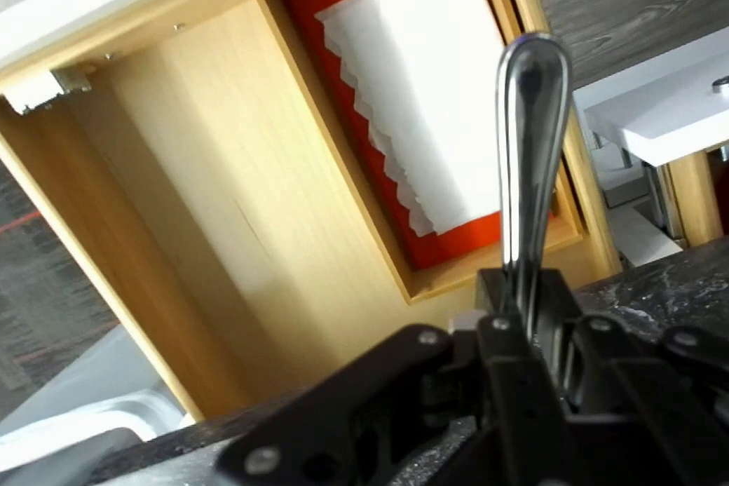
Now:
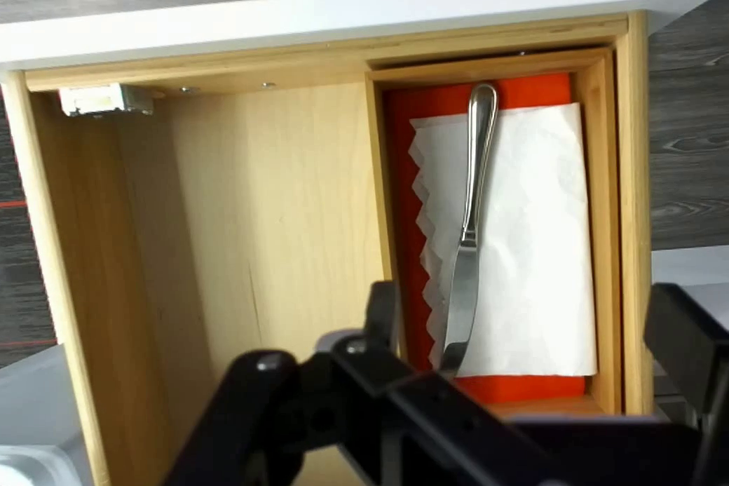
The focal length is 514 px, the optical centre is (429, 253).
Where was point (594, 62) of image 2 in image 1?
out of view
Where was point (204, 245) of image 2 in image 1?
[188, 190]
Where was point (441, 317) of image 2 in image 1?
[408, 187]
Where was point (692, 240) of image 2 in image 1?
[674, 39]
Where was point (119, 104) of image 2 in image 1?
[58, 90]
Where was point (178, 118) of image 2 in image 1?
[118, 84]
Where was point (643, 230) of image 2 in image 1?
hidden
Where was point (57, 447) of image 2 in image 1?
[149, 390]
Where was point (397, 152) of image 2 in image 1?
[316, 49]
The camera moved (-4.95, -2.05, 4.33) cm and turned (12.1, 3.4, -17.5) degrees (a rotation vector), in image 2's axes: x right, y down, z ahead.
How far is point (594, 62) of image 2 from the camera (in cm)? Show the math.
Match in image 1: out of view, so can't triangulate
Depth by eye ~ 33.2 cm
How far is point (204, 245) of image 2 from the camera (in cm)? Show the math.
Match in image 1: (188, 190)
Lens distortion: small
Without the rotation = (188, 190) rotated by (-12.1, -3.4, 17.5) degrees = (169, 222)
Disparity in x = 169 - 204 = -35 px
Pixels from centre = 169 - 429 = -260 px
Depth = (focal length * move right - pixels from centre * move ahead) / disparity = (514 * (-4.95) - (-260) * 4.33) / (-35) = (-2544.3 - (-1125.8)) / (-35) = -1418.5 / (-35) = 40.5 cm
